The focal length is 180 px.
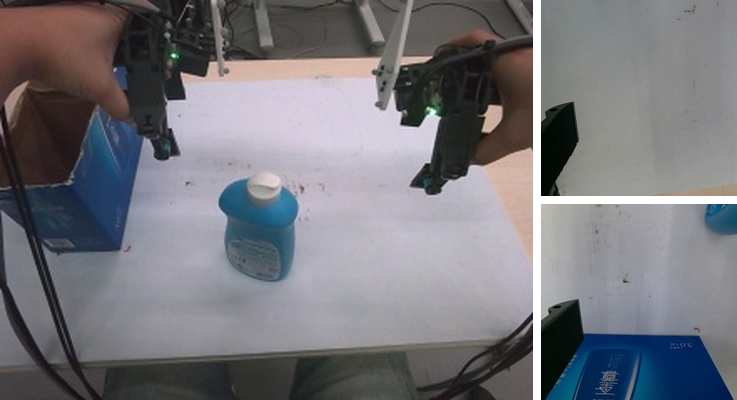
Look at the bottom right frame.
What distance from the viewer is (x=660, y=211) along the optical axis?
22.8 centimetres

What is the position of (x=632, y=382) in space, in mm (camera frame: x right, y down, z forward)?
(-7, 83, 183)

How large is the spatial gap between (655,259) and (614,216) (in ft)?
0.252

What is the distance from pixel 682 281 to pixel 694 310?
0.049 metres

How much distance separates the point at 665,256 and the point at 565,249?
0.137 m

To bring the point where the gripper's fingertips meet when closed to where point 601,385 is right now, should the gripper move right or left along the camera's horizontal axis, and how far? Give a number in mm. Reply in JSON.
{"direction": "left", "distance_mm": 55}

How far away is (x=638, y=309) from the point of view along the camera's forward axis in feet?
0.883

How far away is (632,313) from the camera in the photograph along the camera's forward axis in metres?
0.271

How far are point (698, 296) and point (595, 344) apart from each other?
0.166 metres

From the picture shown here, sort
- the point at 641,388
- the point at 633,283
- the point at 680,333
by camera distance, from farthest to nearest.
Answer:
1. the point at 680,333
2. the point at 633,283
3. the point at 641,388

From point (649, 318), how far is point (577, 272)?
0.124 m

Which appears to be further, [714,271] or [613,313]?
[613,313]

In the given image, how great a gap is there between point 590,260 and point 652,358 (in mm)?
157

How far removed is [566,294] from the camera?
10.50 inches

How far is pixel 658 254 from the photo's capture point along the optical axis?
9.60 inches

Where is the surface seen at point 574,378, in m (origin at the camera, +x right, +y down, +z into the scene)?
(-0.068, 0.081, 0.191)

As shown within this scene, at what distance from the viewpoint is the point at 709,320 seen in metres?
0.269

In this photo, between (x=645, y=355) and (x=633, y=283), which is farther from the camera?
(x=633, y=283)

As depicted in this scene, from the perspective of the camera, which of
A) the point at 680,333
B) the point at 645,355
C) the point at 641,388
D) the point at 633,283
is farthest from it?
the point at 680,333

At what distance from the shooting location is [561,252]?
24.9cm

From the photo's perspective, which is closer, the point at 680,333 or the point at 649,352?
the point at 649,352

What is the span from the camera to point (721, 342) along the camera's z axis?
27.9 cm

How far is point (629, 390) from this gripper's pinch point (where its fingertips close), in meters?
0.104

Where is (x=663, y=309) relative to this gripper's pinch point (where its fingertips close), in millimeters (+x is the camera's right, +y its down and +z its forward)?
(19, 5, 156)

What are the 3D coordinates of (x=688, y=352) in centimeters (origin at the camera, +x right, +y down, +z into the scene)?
(6.7, 6.8, 23.4)

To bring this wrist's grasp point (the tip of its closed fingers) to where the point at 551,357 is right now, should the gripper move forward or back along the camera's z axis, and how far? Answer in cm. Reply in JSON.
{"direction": "back", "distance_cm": 3.8}

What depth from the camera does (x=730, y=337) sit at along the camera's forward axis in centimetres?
27.6
